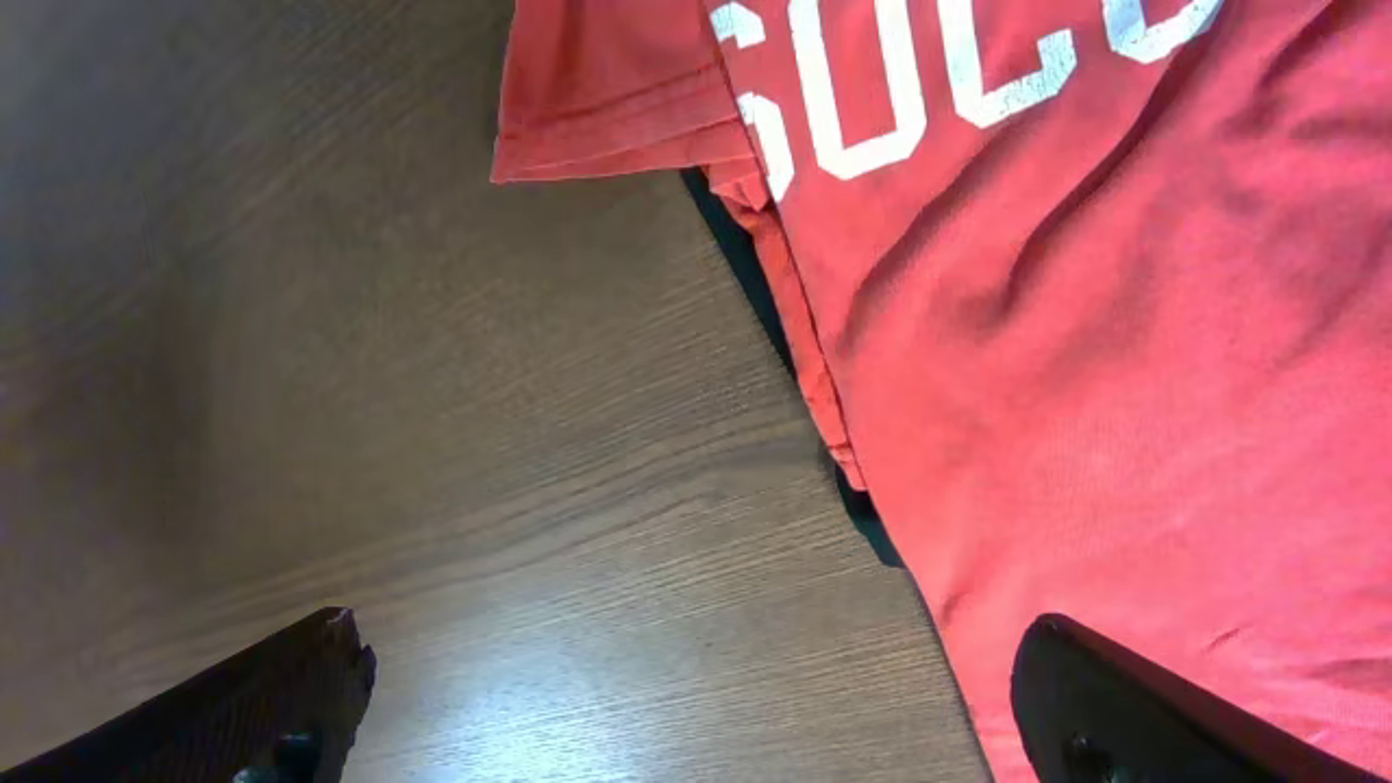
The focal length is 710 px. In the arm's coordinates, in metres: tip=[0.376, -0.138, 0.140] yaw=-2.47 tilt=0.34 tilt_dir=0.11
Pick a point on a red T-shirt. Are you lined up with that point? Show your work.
Red T-shirt: pixel (1055, 192)
Spot straight below the gripper: (812, 411)
Gap right in the image ~ 0.057 m
Gap up in the image ~ 0.062 m
Image right, in the arm's axes = (cos(yaw), sin(yaw)) = (cos(-2.47), sin(-2.47)) = (-0.783, -0.622)
Image up, in the arm's axes = (-sin(yaw), cos(yaw)) = (0.622, -0.783)
Move = gap right * image right + gap up * image up = 0.057 * (-0.783, -0.622) + 0.062 * (0.622, -0.783) = (-0.006, -0.084) m
Goal = tip + move = (0.376, -0.138) + (-0.006, -0.084) = (0.370, -0.222) m
Distance to move = sqrt((-0.006)**2 + (-0.084)**2) = 0.084 m
Lined up (within 0.02 m)? 0.084 >= 0.02, so no
